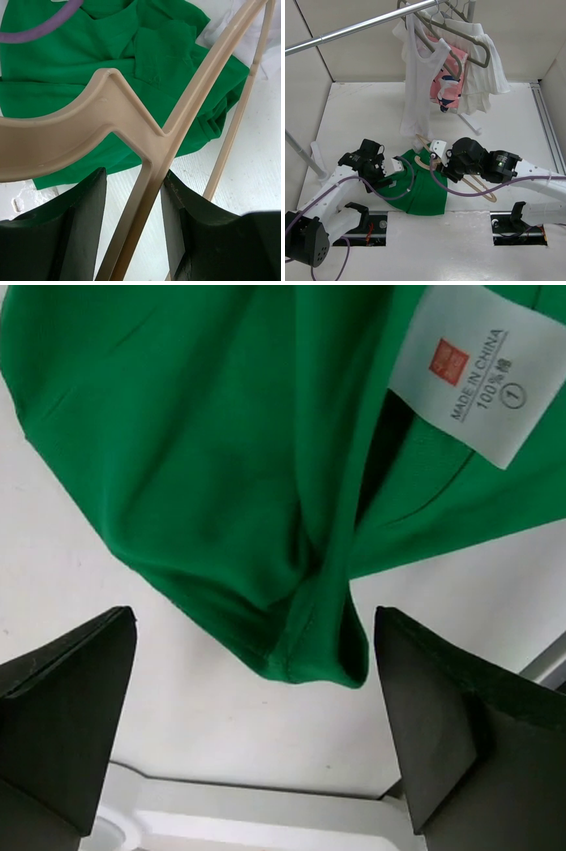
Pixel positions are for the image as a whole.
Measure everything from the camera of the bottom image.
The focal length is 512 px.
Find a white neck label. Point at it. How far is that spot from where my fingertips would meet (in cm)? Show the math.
Where the fingertips would meet: pixel (251, 618), depth ≈ 14.9 cm
White neck label: pixel (489, 366), depth ≈ 9.6 cm
Ahead = object depth - fingertip depth = 9.6 - 14.9 = -5.3 cm
Right of the fingertips ≈ 4.7 cm
Down from the fingertips ≈ -5.3 cm
Total distance = sqrt(ahead^2 + right^2 + down^2) = sqrt((-5.3)^2 + 4.7^2 + (-5.3)^2) = 8.8 cm
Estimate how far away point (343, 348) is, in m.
0.11
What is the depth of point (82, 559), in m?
0.20
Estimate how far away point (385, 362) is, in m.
0.10
